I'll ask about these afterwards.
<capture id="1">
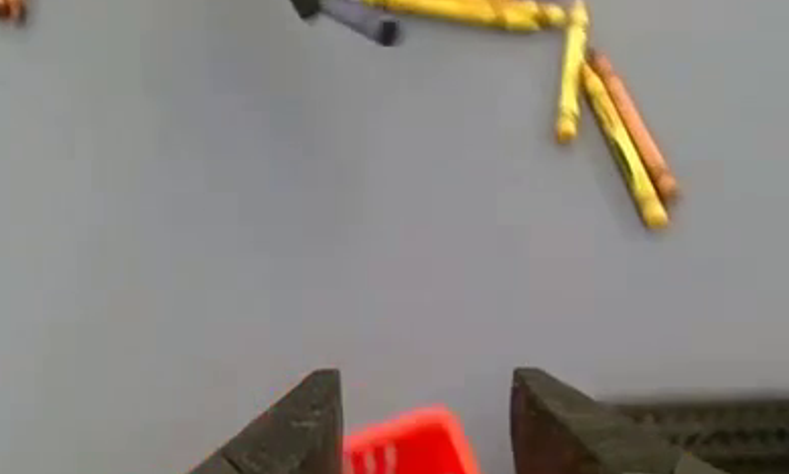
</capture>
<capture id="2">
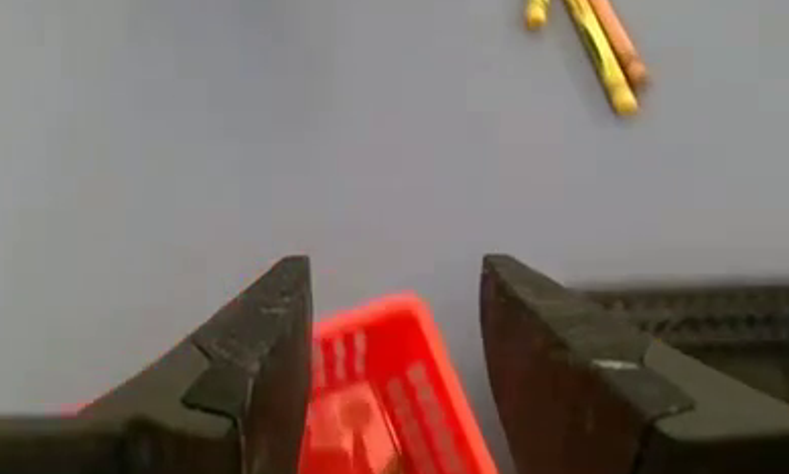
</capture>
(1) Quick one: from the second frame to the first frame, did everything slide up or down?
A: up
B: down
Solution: B
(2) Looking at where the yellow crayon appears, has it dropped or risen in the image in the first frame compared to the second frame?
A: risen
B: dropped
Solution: B
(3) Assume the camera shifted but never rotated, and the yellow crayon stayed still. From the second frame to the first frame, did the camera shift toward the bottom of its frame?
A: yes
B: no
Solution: B
